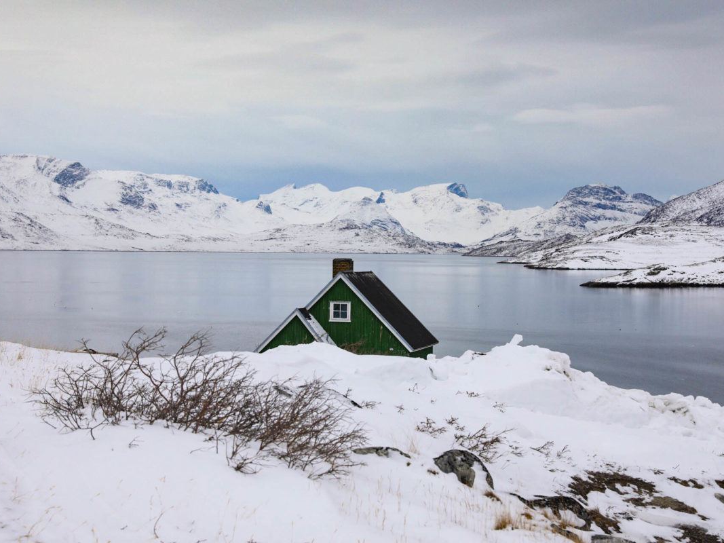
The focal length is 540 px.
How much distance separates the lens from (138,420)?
294 inches

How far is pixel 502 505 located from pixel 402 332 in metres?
19.4

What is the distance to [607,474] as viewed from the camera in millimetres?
10447

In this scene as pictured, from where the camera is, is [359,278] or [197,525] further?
[359,278]

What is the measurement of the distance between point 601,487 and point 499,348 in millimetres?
12106

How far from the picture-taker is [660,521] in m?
8.63

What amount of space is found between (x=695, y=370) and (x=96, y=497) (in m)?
42.7

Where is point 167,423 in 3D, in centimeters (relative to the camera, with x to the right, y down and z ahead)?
(-265, 208, 741)

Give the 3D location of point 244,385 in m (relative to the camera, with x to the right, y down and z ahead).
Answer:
(-1.91, 1.87, 8.84)

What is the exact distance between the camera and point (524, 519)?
7500mm

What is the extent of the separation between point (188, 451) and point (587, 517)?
6.01 meters

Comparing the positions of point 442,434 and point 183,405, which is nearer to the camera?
point 183,405

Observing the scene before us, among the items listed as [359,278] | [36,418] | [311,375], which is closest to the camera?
[36,418]

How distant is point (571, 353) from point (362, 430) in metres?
39.9

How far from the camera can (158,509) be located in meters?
5.59

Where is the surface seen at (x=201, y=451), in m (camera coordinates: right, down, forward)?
(-2.03, 2.28, 6.88)

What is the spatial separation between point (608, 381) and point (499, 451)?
91.2 feet

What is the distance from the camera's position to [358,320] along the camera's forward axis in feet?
89.5

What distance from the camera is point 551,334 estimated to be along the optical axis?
179 ft

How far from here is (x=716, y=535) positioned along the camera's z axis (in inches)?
332

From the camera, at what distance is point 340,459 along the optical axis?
8.05 meters

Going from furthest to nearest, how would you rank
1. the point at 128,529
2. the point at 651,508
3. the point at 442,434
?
the point at 442,434, the point at 651,508, the point at 128,529

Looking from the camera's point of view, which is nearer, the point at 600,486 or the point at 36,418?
the point at 36,418
